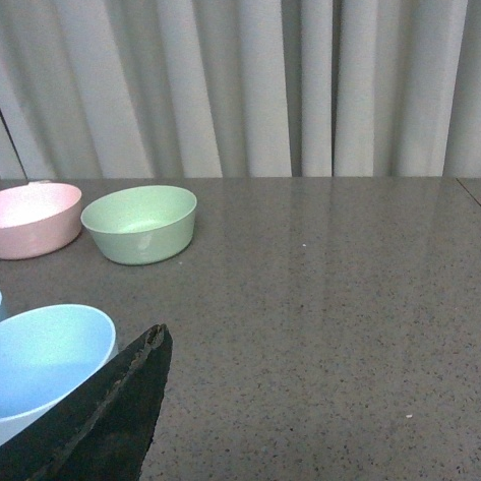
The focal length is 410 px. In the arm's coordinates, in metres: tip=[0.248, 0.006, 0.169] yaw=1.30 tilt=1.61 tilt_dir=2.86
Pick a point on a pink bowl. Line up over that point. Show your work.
Pink bowl: at (17, 236)
Spot straight below the gripper: below the picture
Gap right in the picture ≈ -0.283 m
Gap up in the picture ≈ 0.278 m
Picture right, in the arm's axes = (cos(yaw), sin(yaw)) = (cos(1.30), sin(1.30)) = (0.267, 0.964)
Picture up, in the arm's axes = (-sin(yaw), cos(yaw)) = (-0.964, 0.267)
Move = gap right × picture right + gap up × picture up = -0.283 × (0.267, 0.964) + 0.278 × (-0.964, 0.267) = (-0.344, -0.199) m
New position = tip + move = (0.248, 0.006) + (-0.344, -0.199) = (-0.096, -0.193) m
Distance to move = √((-0.344)² + (-0.199)²) = 0.397 m
Lined up already (within 0.02 m)? 0.397 ≥ 0.02, so no
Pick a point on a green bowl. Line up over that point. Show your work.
Green bowl: at (145, 219)
Spot straight below the gripper: below the picture
Gap right in the picture ≈ -0.185 m
Gap up in the picture ≈ 0.363 m
Picture right, in the arm's axes = (cos(yaw), sin(yaw)) = (cos(1.30), sin(1.30)) = (0.267, 0.964)
Picture up, in the arm's axes = (-sin(yaw), cos(yaw)) = (-0.964, 0.267)
Move = gap right × picture right + gap up × picture up = -0.185 × (0.267, 0.964) + 0.363 × (-0.964, 0.267) = (-0.399, -0.081) m
New position = tip + move = (0.248, 0.006) + (-0.399, -0.081) = (-0.151, -0.075) m
Distance to move = √((-0.399)² + (-0.081)²) = 0.407 m
Lined up already (within 0.02 m)? 0.407 ≥ 0.02, so no
